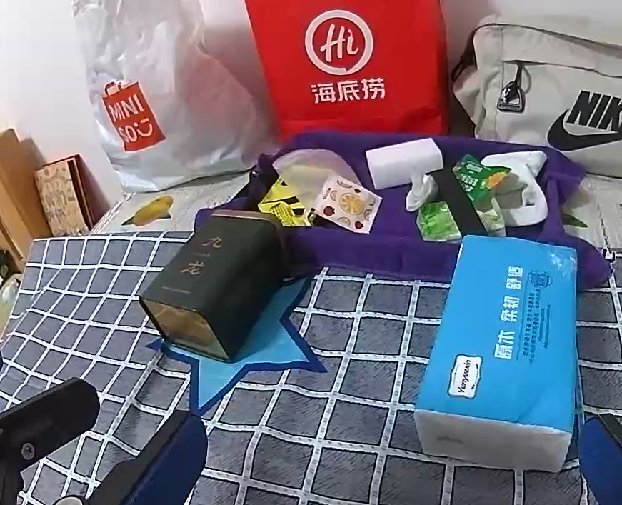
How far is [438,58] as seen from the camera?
48.0 centimetres

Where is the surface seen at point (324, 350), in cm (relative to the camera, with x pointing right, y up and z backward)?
(1.0, -7.6, -33.8)

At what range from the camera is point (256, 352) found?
0.35m

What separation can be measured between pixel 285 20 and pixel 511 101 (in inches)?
11.57

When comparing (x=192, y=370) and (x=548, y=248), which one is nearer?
(x=548, y=248)

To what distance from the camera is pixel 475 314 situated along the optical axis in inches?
10.04

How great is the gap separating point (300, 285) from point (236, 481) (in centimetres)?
18.8

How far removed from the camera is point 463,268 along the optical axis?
0.960 feet

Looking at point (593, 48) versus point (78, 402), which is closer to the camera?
point (78, 402)

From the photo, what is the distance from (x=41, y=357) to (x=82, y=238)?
17.9cm

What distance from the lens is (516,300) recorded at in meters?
0.25

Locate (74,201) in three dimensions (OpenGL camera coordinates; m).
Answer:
(-0.551, 0.125, -0.908)

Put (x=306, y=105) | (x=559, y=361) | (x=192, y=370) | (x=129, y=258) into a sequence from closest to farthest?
(x=559, y=361) → (x=192, y=370) → (x=129, y=258) → (x=306, y=105)

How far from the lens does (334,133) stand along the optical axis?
1.860 ft

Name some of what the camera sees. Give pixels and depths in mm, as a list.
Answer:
- blue tissue pack (501,348): 228 mm
- dark green tin (212,285): 334 mm

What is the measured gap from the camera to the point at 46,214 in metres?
0.96

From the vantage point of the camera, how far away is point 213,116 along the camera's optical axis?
1.829 ft

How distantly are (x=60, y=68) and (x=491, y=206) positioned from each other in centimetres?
88.0
